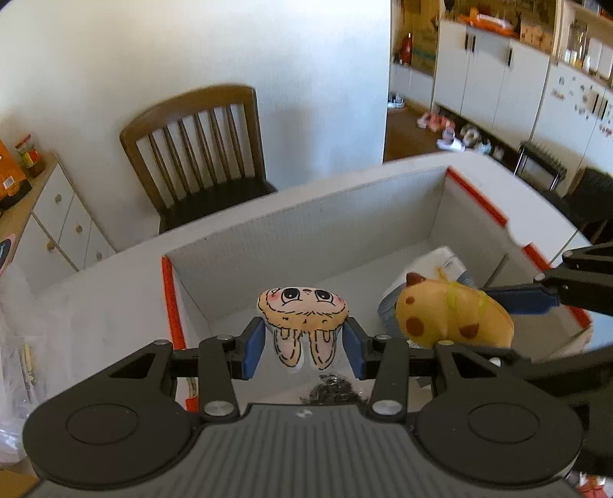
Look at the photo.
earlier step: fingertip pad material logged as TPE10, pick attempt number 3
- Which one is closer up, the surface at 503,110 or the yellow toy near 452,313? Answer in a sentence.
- The yellow toy near 452,313 is nearer the lens.
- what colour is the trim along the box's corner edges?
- red
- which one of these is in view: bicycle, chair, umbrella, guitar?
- chair
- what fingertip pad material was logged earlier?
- the fingertip pad material was logged as TPE10.
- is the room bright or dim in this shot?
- the room looks bright and well lit.
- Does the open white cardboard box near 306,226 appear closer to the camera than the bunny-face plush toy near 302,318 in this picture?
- no
